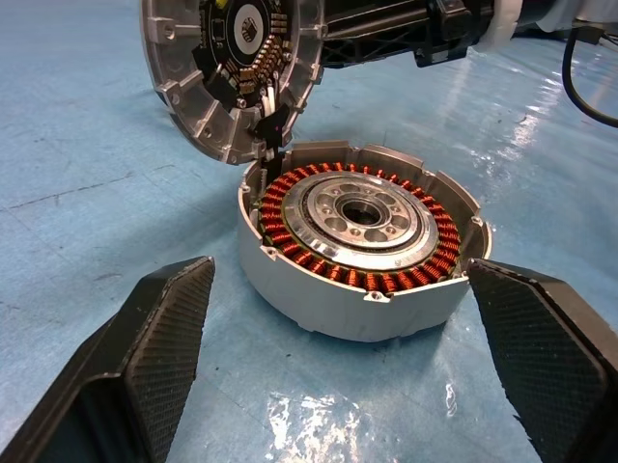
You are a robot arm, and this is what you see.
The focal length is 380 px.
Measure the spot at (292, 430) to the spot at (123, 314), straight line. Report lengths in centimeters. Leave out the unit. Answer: 6.2
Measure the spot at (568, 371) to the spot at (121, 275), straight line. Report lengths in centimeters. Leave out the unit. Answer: 13.3
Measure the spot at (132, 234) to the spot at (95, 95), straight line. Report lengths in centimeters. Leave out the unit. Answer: 13.6
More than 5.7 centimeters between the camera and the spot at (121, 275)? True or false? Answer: true
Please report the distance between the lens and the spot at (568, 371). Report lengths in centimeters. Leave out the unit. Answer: 6.5
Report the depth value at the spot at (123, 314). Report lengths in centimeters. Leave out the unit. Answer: 6.8
